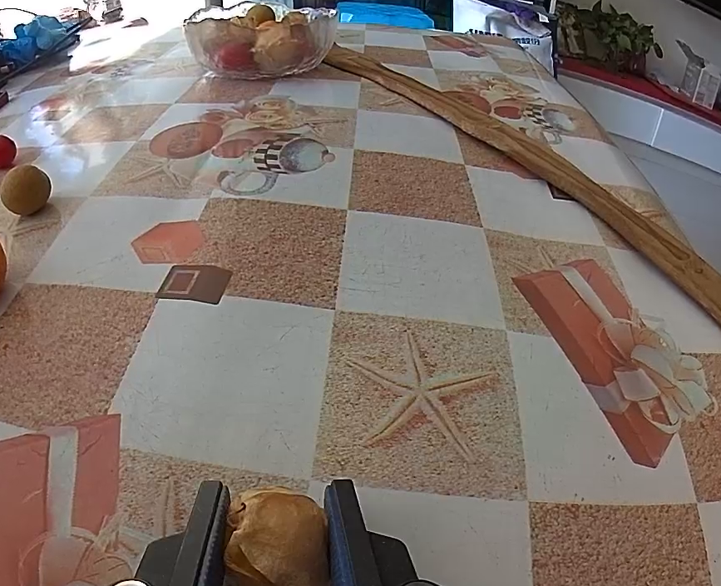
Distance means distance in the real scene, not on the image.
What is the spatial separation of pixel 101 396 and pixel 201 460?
0.041m

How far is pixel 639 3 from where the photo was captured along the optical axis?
164.4 centimetres

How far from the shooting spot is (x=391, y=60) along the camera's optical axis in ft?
1.442

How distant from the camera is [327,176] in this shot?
0.251 m

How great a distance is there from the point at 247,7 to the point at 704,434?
17.41 inches

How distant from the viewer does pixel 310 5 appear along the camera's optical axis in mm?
1666

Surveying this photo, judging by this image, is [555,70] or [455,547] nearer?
[455,547]

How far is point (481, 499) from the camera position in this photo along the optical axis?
5.10 inches

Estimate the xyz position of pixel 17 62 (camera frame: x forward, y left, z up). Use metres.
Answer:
(0.407, 0.337, 0.256)

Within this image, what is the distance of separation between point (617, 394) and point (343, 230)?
0.416 feet

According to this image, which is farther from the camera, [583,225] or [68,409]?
[583,225]

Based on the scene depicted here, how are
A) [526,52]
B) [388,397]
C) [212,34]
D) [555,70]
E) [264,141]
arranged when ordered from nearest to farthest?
[388,397] → [264,141] → [212,34] → [526,52] → [555,70]

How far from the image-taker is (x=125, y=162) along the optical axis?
255 millimetres

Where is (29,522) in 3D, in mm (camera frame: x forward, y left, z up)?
(106, 87, -59)

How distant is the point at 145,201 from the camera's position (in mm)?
225

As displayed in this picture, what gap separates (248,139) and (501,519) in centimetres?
23.6

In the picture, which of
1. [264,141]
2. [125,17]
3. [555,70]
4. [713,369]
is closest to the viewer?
[713,369]

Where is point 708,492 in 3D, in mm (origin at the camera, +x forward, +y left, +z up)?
(133, -119, -59)

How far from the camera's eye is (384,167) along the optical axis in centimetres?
26.5

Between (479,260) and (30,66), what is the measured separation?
19.58 inches

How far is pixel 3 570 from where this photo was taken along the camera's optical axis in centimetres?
9.4

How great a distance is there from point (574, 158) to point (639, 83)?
6.184 ft

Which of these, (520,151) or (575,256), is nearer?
(575,256)
